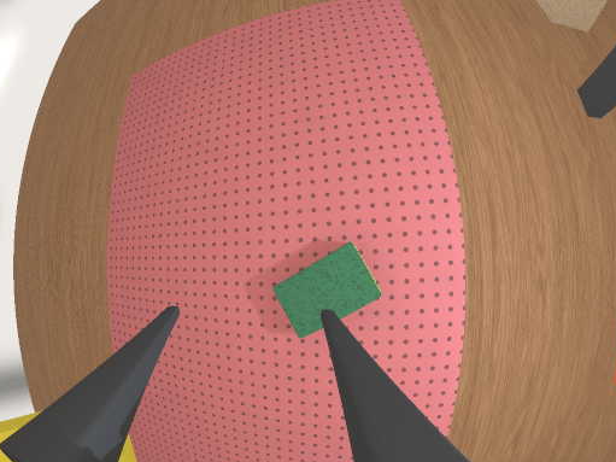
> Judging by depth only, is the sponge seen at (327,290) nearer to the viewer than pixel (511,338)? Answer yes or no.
yes
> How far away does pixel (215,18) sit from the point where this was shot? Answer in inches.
59.8 in
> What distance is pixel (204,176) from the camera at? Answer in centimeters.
40.8 cm
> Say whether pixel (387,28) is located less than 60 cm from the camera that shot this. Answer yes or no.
yes
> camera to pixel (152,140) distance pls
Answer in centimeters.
45.2 cm
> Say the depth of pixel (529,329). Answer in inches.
34.8 in
